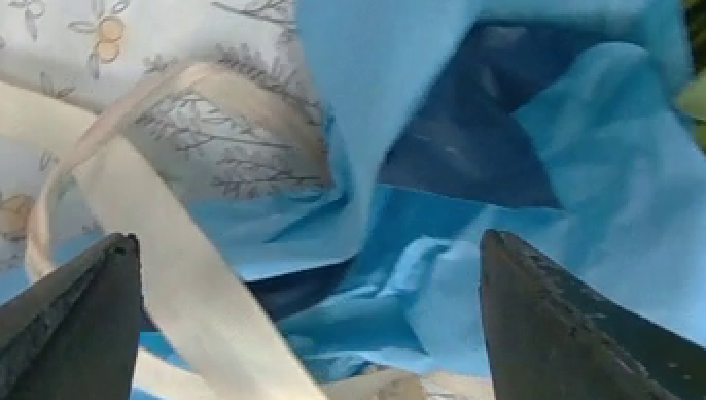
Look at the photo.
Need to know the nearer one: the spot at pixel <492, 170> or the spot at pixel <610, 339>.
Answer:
the spot at pixel <610, 339>
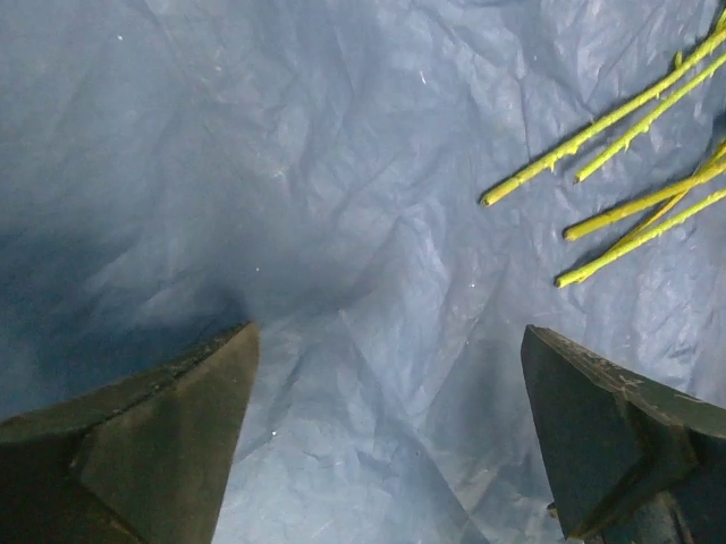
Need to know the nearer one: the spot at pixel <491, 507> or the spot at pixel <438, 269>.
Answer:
the spot at pixel <438, 269>
